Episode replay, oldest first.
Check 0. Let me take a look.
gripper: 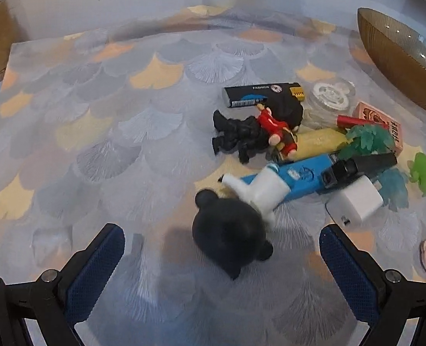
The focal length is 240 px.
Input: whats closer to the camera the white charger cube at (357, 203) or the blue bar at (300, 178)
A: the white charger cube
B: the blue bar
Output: A
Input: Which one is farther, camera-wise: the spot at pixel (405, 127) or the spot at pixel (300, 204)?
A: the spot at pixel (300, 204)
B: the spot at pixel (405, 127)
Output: B
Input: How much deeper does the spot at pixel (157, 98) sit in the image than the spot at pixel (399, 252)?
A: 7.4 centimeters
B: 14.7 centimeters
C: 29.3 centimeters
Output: A
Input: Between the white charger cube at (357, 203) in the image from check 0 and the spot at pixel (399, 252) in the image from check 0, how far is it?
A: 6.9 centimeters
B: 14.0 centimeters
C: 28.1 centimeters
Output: A
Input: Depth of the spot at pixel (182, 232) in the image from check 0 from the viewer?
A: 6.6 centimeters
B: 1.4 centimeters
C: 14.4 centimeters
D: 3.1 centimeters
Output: C
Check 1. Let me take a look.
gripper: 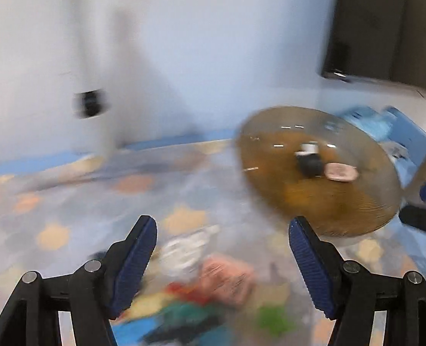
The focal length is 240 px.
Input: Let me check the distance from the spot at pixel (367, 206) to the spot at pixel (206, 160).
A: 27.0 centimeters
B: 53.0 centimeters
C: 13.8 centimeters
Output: A
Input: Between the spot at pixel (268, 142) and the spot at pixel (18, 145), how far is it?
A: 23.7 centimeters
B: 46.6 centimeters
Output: B
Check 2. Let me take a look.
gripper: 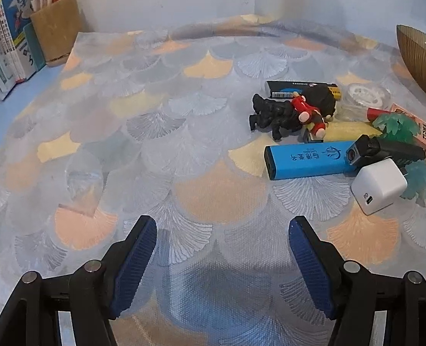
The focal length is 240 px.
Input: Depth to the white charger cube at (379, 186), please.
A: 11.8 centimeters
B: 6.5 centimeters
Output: A
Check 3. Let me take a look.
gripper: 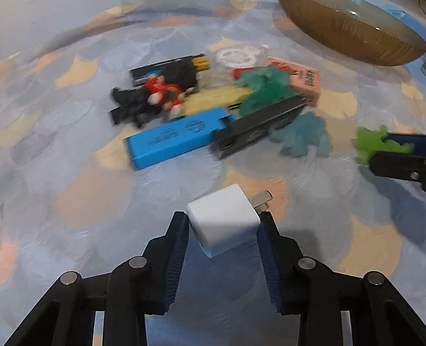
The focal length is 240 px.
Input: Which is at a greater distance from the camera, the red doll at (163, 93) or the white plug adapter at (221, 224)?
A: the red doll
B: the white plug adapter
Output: A
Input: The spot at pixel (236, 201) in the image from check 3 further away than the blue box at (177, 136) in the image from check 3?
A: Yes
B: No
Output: B
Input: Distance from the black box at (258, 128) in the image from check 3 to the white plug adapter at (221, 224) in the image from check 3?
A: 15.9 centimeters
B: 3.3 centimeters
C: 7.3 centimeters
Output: C
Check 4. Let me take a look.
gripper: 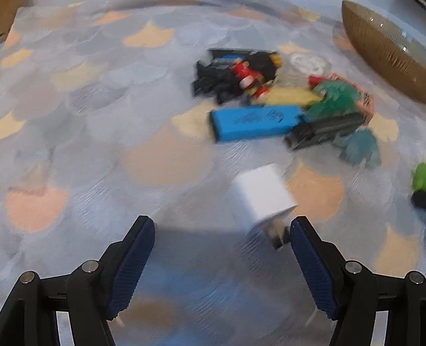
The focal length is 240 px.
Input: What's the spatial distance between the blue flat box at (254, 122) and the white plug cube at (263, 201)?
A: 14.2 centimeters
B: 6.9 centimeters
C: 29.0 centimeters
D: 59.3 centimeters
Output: B
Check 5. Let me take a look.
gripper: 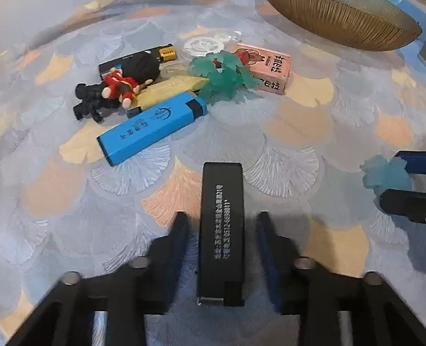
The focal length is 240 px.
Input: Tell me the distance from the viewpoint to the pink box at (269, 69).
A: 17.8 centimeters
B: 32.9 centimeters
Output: A
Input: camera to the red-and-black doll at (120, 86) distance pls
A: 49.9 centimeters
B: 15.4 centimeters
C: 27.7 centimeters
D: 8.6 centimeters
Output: B
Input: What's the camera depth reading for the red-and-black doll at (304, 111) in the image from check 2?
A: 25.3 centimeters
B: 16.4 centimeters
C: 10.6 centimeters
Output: B
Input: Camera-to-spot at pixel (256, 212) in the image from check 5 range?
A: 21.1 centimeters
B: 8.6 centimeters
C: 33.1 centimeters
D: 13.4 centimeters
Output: D
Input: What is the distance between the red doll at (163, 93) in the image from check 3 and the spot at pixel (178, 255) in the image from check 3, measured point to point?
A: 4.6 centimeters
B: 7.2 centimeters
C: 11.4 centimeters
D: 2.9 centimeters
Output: C
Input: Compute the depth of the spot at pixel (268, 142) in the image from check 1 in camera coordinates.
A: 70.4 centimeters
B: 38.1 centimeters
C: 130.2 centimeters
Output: B
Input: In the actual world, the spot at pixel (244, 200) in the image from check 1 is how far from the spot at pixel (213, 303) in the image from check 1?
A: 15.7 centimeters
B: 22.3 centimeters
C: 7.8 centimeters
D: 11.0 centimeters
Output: A
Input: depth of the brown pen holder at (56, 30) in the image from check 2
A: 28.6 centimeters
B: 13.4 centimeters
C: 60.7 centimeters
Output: A
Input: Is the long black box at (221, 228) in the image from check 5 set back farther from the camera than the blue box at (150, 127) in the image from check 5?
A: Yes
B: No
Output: B
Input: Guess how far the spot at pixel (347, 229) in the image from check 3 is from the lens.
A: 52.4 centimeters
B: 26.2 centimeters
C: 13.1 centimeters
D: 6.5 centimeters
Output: C
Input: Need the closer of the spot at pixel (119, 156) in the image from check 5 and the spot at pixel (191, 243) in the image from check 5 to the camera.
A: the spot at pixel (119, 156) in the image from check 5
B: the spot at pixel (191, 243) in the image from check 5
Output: B
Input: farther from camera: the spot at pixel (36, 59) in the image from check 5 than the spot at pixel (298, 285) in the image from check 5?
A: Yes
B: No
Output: A
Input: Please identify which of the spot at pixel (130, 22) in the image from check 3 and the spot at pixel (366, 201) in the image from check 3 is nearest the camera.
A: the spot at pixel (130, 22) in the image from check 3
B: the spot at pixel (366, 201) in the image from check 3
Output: B
